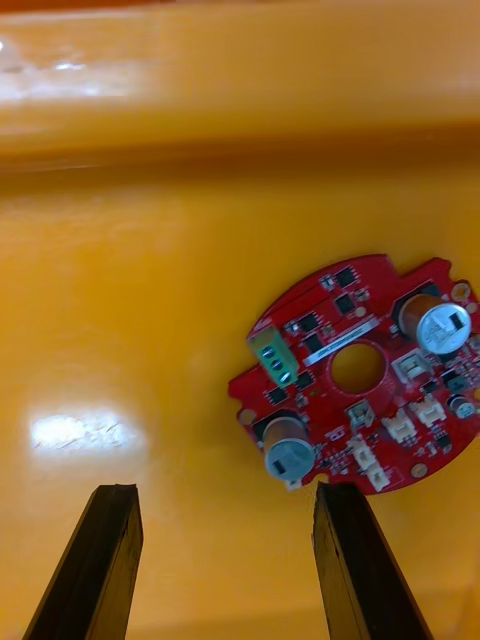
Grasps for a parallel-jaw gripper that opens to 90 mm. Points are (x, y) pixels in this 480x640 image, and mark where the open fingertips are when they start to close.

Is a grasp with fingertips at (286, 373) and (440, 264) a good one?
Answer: No

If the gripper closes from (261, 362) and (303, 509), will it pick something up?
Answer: No

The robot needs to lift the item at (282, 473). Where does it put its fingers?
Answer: [[231, 446], [339, 428]]

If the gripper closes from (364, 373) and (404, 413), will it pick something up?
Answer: No

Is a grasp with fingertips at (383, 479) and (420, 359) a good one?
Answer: No

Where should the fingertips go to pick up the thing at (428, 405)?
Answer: [[391, 385], [429, 444]]

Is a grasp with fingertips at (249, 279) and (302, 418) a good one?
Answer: No

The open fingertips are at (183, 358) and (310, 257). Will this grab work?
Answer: No

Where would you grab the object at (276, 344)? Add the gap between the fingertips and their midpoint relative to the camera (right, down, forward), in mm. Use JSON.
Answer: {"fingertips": [[236, 374], [315, 324]], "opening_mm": 32, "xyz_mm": [15, 13, 132]}

